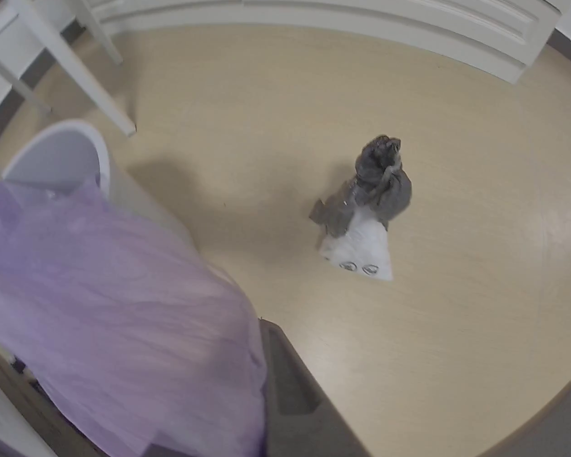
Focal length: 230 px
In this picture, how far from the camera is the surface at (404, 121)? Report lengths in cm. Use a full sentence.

The estimated depth of the surface at (404, 121) from the camera is 42.1 cm.

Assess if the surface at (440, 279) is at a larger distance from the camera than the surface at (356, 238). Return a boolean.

True

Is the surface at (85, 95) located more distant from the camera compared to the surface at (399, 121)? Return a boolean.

True

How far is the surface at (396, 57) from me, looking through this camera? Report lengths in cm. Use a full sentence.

The surface at (396, 57) appears at a camera distance of 47.5 cm.

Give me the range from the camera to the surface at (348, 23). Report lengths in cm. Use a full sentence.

The surface at (348, 23) is at a depth of 48.3 cm.

